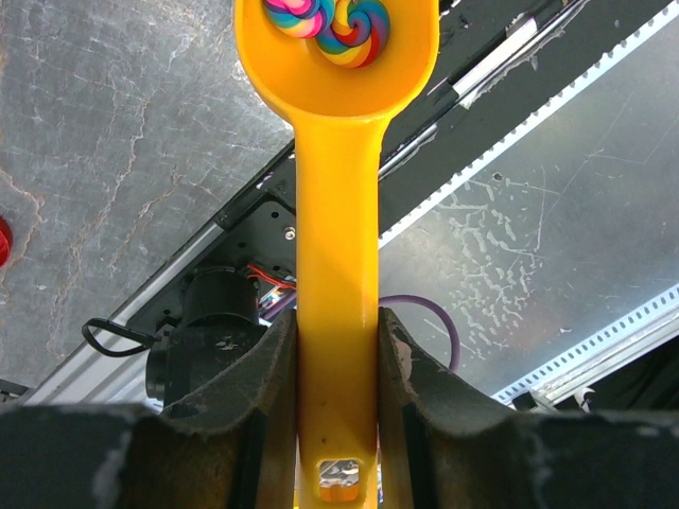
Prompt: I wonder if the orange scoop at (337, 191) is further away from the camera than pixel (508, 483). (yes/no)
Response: yes

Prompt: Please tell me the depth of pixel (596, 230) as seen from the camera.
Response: roughly 18.3in

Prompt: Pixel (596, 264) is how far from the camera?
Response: roughly 19.7in

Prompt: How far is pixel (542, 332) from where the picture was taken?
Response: roughly 22.1in

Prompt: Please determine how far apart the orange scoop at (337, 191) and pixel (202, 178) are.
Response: roughly 10.0in

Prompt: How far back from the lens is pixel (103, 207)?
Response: roughly 13.7in

